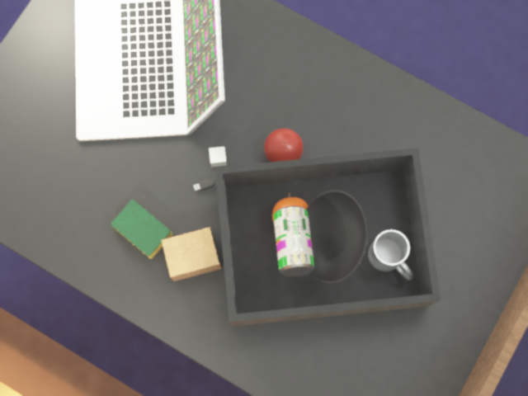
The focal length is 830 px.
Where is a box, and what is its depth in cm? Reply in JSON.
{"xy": [190, 254], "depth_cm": 162.9}
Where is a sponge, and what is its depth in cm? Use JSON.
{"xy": [141, 228], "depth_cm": 167.1}
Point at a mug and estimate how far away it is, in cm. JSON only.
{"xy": [390, 252], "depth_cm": 168.8}
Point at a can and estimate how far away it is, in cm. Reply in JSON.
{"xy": [293, 241], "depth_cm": 154.0}
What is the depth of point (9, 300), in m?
2.503
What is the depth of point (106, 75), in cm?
176.9
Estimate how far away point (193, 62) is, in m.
1.710
